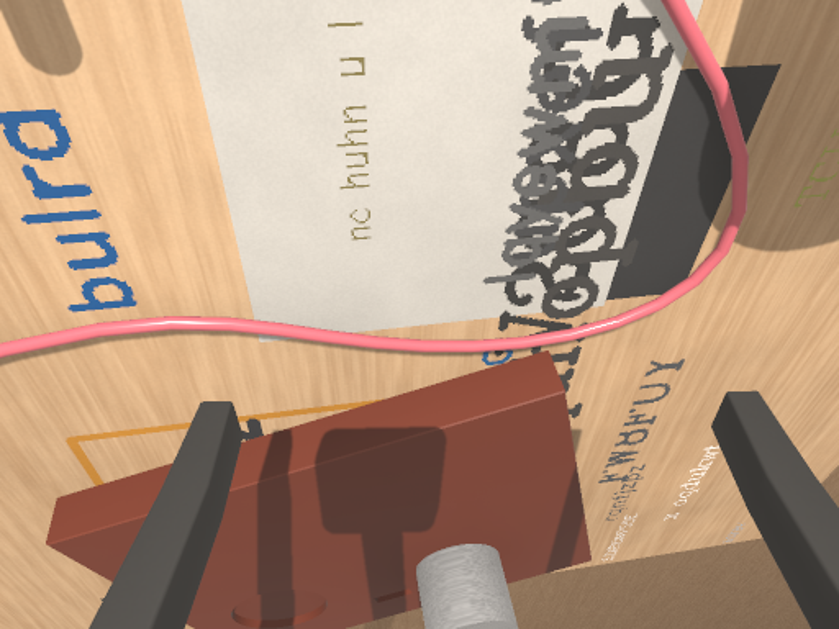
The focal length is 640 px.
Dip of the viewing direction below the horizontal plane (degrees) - 44°
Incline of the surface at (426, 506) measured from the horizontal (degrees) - 0°
